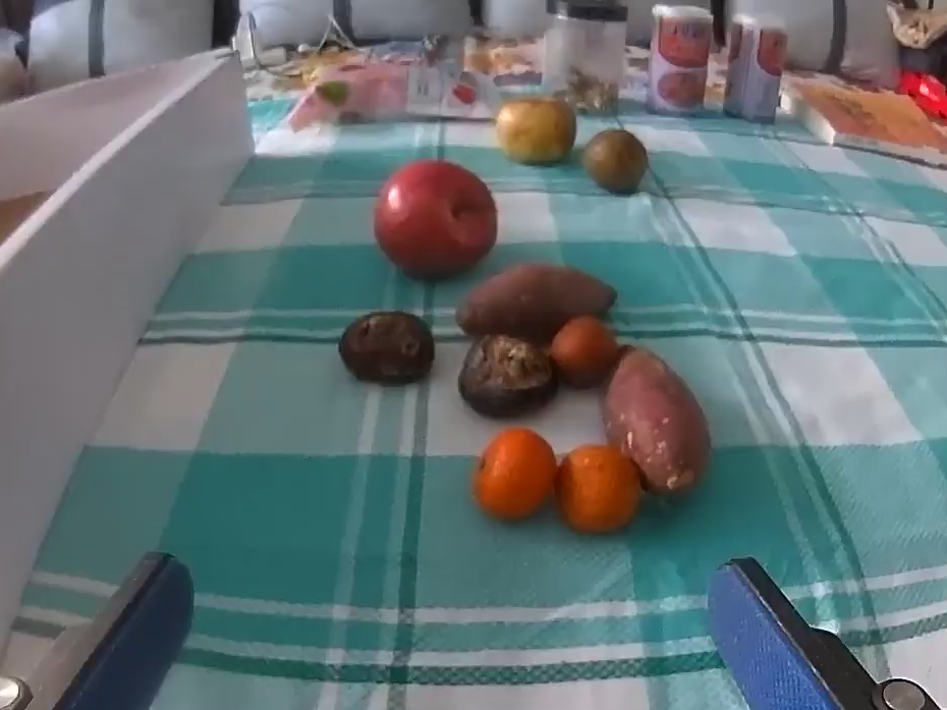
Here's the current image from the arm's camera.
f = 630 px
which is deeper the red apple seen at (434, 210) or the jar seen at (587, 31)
The more distant is the jar.
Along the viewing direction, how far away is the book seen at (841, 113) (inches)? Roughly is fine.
It's roughly 23 inches from the lens.
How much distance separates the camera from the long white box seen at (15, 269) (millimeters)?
Looks like 207 millimeters.
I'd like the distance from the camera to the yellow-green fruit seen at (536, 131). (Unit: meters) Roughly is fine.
The camera is 0.46 meters from the yellow-green fruit seen at (536, 131).
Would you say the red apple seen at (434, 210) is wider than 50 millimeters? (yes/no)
yes
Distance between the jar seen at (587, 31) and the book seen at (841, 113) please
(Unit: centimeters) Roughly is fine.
Around 32 centimeters.
